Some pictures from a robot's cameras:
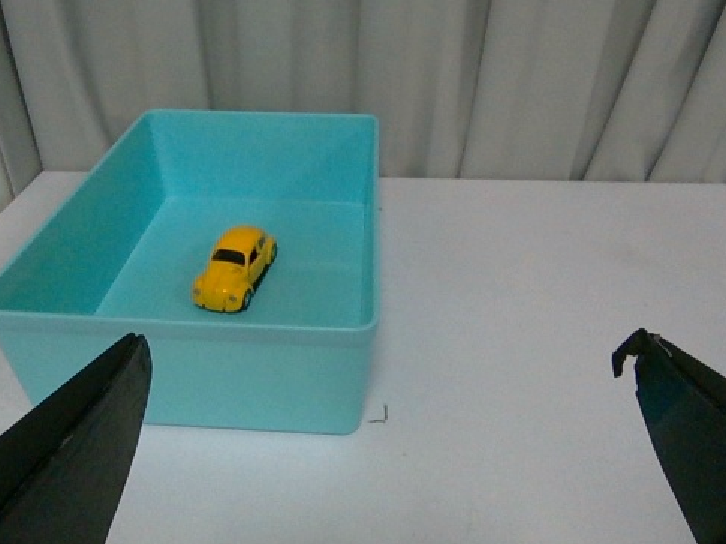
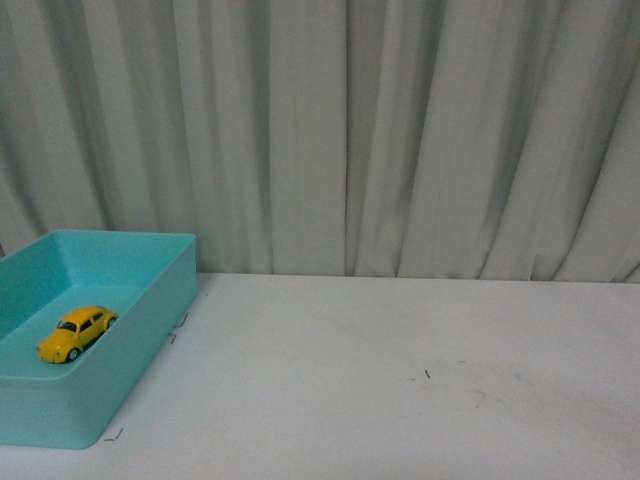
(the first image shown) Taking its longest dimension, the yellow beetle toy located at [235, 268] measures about eight centimetres.
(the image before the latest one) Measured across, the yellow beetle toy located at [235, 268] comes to four centimetres.
